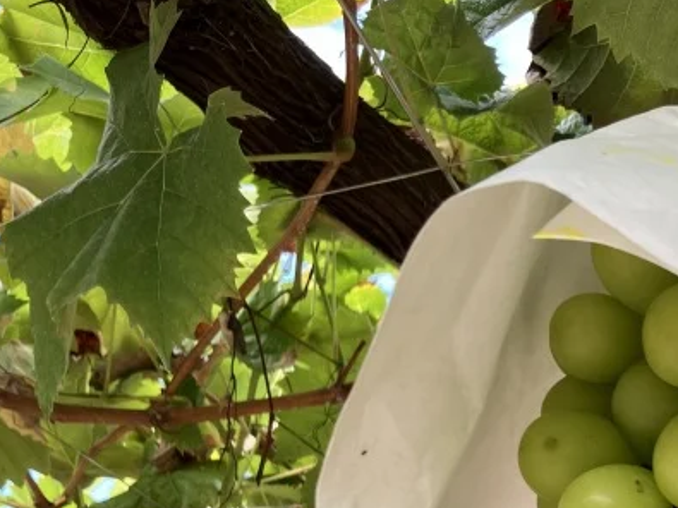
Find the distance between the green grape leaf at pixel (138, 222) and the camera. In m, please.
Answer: About 0.726 metres.
